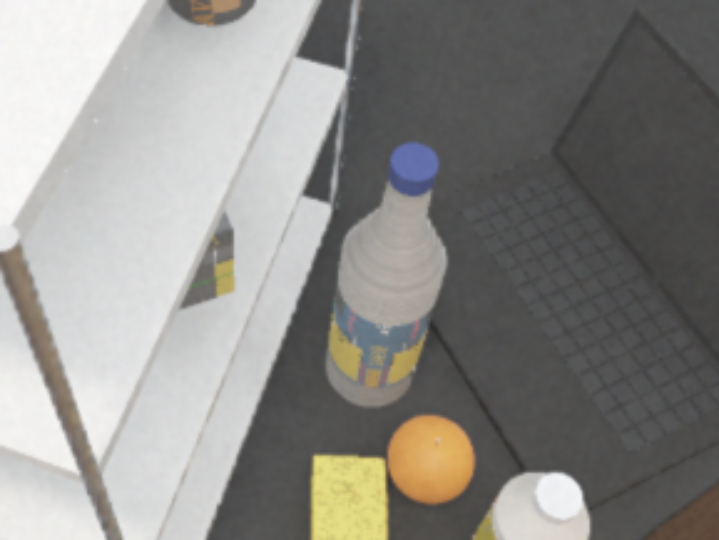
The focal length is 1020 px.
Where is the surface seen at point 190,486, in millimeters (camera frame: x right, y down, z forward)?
(-136, 172, 827)

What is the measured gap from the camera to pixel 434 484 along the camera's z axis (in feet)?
2.651

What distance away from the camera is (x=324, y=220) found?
0.966m

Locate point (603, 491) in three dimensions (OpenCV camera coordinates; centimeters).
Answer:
(19.3, 17.6, 86.0)

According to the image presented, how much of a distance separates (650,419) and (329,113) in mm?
376

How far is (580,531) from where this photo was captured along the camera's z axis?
731mm

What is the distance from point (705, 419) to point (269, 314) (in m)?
0.377

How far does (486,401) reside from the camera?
0.890m

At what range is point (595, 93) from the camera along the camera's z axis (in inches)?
37.59

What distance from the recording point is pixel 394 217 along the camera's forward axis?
683 mm

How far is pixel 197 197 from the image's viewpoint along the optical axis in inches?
20.06

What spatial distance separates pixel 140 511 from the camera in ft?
2.036

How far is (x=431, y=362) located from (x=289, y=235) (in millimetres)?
174
